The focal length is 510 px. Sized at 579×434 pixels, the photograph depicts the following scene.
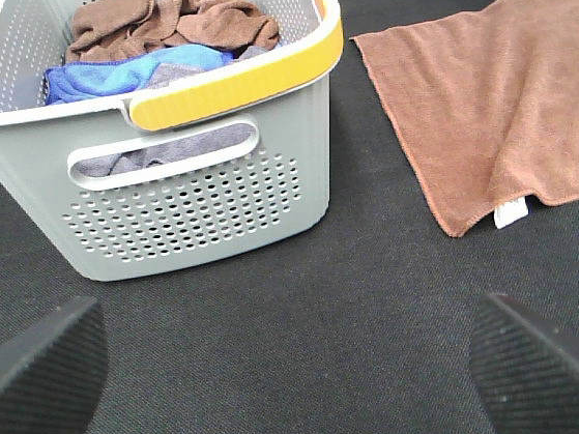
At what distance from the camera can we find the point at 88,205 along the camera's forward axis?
1.152ft

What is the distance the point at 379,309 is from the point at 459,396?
82mm

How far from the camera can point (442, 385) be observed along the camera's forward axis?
36.1 cm

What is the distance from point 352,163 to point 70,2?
37.2 cm

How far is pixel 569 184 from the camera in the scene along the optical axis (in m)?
0.46

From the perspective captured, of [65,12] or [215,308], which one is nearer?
[215,308]

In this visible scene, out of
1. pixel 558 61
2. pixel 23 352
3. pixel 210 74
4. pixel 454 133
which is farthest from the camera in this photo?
pixel 558 61

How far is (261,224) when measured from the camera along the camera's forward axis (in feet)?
1.37

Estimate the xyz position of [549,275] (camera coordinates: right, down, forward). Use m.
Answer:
(0.203, 0.045, 0.406)

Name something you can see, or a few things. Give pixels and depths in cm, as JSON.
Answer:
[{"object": "grey basket", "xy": [185, 199], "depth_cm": 36.5}]

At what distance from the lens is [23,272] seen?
0.45 metres

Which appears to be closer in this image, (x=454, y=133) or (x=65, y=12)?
(x=454, y=133)

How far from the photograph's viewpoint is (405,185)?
1.565ft

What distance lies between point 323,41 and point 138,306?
0.842 feet

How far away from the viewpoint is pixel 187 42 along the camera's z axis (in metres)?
0.55

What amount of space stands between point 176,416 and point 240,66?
242mm

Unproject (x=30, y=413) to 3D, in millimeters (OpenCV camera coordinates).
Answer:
(-44, 34, 89)

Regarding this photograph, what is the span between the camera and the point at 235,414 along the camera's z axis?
0.36 m
